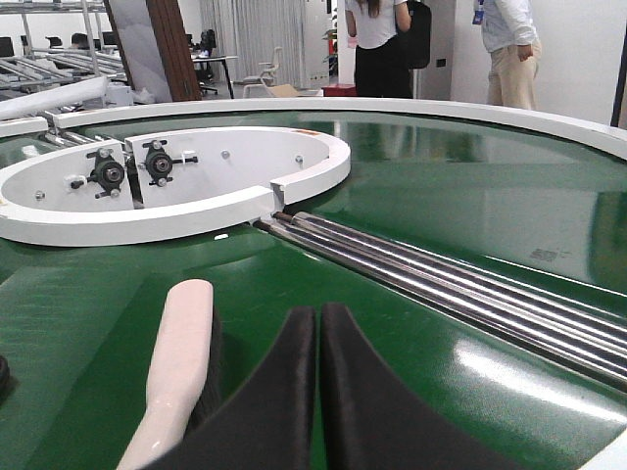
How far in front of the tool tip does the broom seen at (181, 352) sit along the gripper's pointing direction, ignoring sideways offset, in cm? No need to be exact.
16 centimeters
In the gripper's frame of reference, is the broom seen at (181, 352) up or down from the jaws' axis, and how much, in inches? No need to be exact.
Down: 5 inches
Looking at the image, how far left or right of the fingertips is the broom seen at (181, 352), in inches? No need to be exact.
Left: 3 inches
